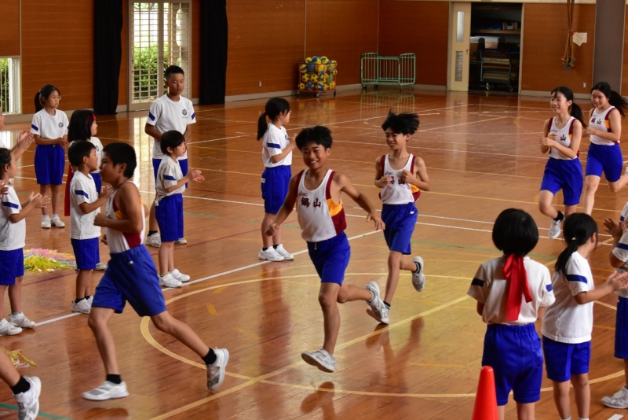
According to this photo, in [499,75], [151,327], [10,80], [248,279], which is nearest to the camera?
[151,327]

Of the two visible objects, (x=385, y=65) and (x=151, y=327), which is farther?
(x=385, y=65)

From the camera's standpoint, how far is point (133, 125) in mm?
32308

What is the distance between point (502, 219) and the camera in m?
7.26

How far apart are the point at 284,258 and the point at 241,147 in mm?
12692

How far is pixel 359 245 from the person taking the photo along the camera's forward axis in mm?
15846

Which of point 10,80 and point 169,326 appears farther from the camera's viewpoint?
point 10,80

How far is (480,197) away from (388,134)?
8840mm

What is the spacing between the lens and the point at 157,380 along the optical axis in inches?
382

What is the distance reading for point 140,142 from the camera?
1105 inches

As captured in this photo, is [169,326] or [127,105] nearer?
[169,326]

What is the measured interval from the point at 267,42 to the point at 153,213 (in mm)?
27620

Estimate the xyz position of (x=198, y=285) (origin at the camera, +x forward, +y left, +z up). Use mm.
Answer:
(13379, 1052, -688)

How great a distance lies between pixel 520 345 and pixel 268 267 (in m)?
7.23

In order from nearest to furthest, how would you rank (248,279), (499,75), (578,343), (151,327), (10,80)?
(578,343), (151,327), (248,279), (10,80), (499,75)

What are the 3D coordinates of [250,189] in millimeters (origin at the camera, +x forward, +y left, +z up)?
(21136, 907, 298)

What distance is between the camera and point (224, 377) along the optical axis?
9.64 metres

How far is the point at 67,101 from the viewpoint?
113ft

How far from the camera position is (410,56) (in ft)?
162

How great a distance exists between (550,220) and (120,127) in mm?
15328

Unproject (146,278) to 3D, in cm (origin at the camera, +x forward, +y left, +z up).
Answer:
(914, 104, -43)

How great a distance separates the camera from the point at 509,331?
739cm

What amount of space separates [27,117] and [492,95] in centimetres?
1765
